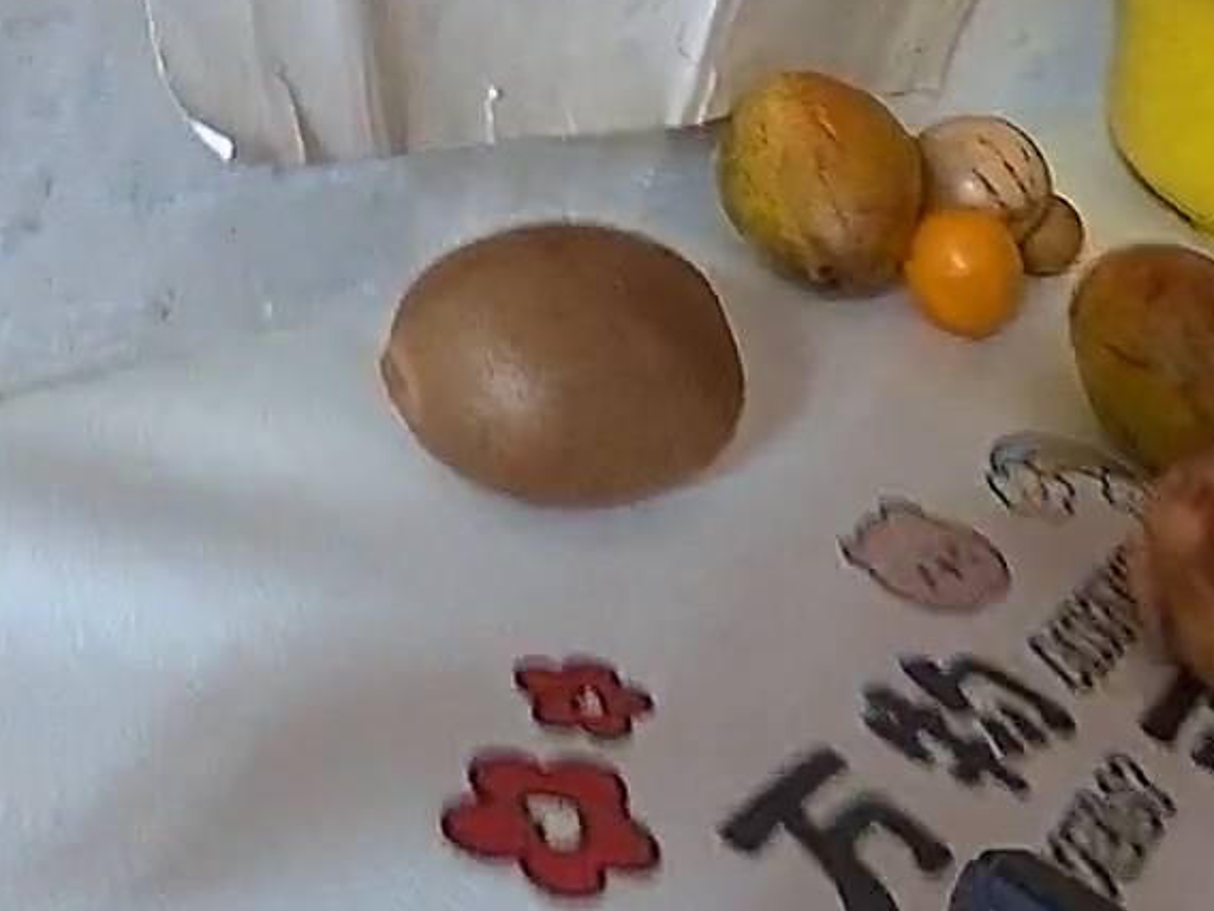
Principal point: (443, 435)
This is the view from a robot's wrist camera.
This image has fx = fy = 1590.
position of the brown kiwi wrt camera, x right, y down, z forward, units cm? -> (2.2, -1.8, 27.1)
